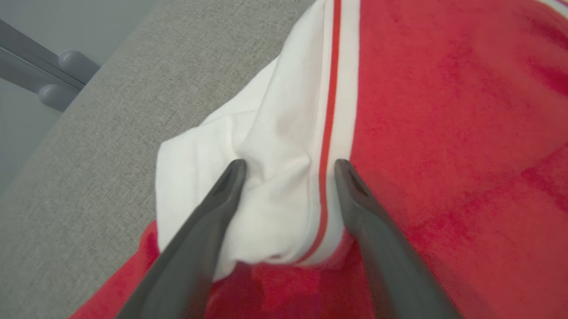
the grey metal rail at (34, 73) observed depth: 33.4 centimeters
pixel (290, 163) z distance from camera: 9.3 centimeters
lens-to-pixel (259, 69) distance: 12.8 centimeters
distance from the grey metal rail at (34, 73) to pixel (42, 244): 38.3 centimeters
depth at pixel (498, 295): 7.8 centimeters
